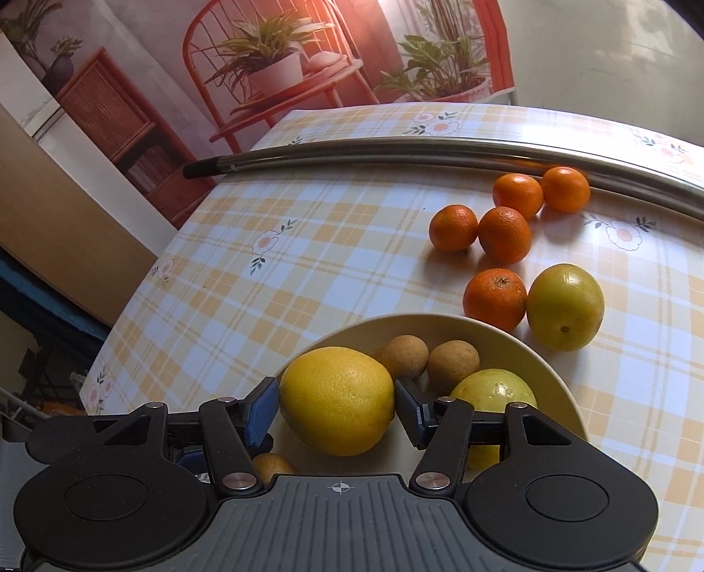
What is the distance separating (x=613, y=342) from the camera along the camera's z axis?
0.142 meters

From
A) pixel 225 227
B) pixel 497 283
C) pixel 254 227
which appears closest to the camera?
pixel 497 283

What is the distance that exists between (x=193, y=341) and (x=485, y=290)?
0.825 feet

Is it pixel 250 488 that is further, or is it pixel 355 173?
pixel 355 173

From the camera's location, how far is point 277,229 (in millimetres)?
323

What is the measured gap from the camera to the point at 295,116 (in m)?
0.503

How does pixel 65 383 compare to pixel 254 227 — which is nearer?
pixel 254 227

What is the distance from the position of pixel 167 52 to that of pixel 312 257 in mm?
757

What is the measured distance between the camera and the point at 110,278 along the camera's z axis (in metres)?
0.968

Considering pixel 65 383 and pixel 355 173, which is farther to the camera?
pixel 65 383

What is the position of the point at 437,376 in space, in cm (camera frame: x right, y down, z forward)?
(5.0, 3.4, 15.6)

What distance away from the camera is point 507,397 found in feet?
0.398

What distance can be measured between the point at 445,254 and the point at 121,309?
46.63 inches

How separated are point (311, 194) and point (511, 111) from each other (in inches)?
10.05

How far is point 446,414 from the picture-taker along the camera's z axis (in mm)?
88

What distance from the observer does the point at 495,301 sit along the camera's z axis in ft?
0.532

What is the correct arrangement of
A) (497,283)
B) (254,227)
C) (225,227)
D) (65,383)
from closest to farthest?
(497,283), (254,227), (225,227), (65,383)

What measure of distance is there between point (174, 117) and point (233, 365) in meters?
0.784

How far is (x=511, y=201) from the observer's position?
193mm

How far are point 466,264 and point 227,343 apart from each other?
0.655 ft

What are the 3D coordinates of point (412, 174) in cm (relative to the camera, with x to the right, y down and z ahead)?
(7.1, -12.5, 28.6)

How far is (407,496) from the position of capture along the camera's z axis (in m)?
0.051

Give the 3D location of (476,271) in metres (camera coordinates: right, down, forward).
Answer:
(0.094, -0.024, 0.207)
